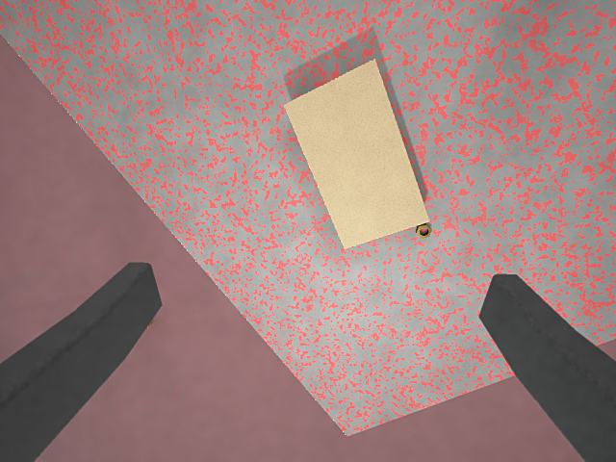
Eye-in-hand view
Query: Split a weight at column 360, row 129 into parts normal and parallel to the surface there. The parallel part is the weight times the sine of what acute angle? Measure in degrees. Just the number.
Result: 0
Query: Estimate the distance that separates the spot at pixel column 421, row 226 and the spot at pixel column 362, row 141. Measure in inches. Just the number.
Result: 6
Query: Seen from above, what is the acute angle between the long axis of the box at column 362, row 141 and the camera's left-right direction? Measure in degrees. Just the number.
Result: 66
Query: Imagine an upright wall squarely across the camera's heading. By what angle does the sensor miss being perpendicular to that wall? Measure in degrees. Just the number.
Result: 22
